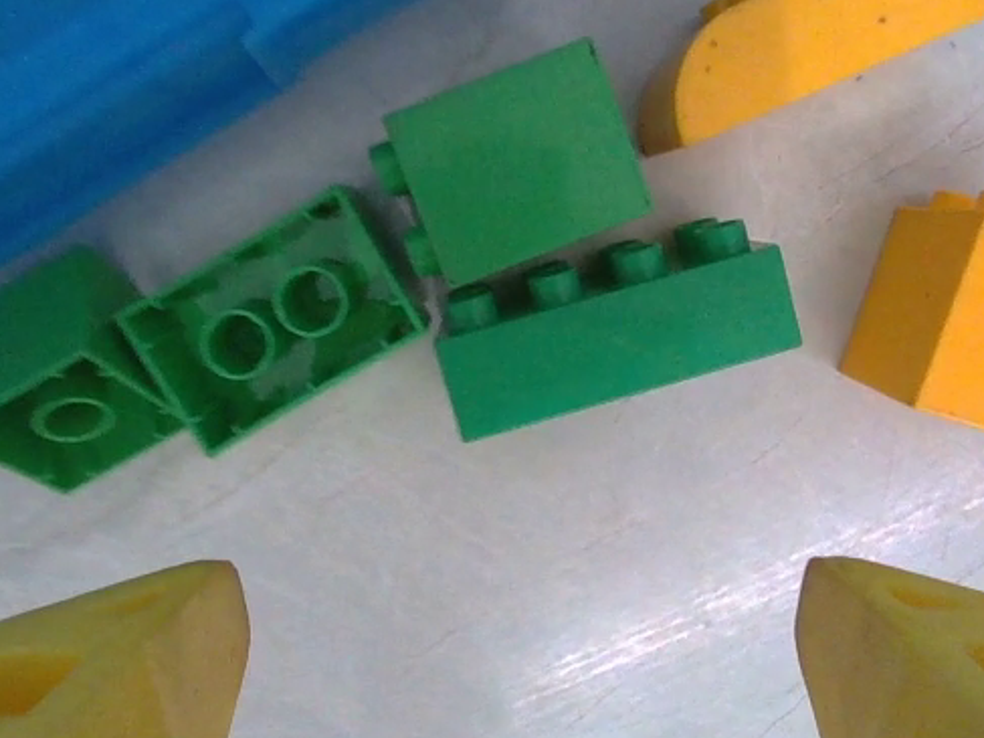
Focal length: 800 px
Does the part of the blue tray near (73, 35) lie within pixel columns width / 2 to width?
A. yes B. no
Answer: B
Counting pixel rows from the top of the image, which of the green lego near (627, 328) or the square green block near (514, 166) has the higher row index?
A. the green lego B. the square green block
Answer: A
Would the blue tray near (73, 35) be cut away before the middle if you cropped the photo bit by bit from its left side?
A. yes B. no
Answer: A
